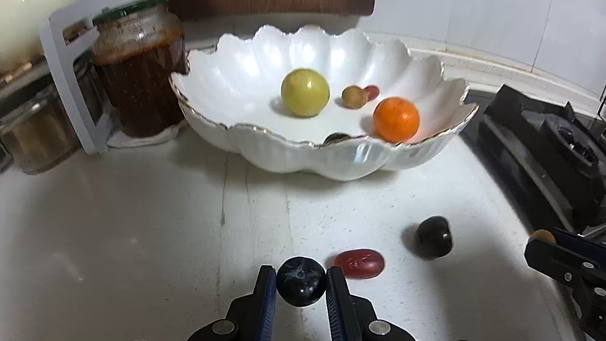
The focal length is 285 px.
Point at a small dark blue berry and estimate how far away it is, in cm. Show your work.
Position in the image: (301, 281)
Opposite edges: (283, 263), (319, 299)
Size in pixels = sqrt((319 - 283)**2 + (299 - 263)**2) = 51 px
Real size ~ 2.3 cm
Depth = focal length * real size / size in pixels = 285 * 2.3 / 51 = 12.9 cm
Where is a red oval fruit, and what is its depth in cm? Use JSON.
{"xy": [359, 263], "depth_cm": 16.6}
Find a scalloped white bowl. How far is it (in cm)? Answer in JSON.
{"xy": [257, 146], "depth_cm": 16.8}
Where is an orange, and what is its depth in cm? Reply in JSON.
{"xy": [396, 118], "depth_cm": 23.4}
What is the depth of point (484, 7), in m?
0.321
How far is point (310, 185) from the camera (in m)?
0.228
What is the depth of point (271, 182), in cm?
23.1
